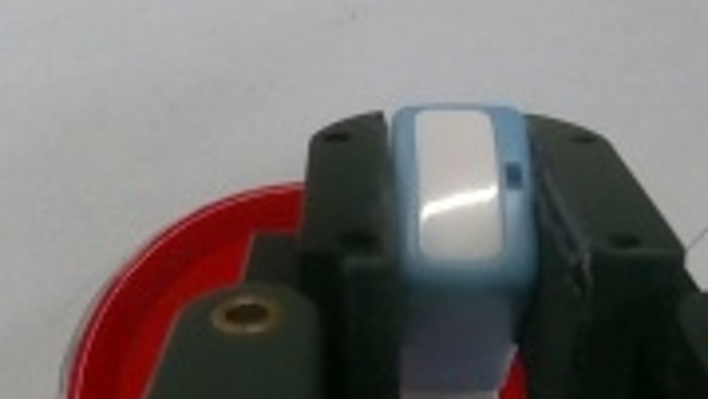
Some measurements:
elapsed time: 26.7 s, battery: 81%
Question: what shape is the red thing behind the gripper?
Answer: round, like a dish

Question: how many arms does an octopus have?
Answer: eight

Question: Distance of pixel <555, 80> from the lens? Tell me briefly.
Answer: In camera coordinates, pixel <555, 80> has a depth of 0.187 meters.

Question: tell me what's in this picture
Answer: a dark gripper is holding a light blue object with a white panel on top, with a round red dish-like thing below it on a pale surface.

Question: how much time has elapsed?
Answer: 26.7 seconds have elapsed.

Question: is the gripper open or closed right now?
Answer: closed around an object

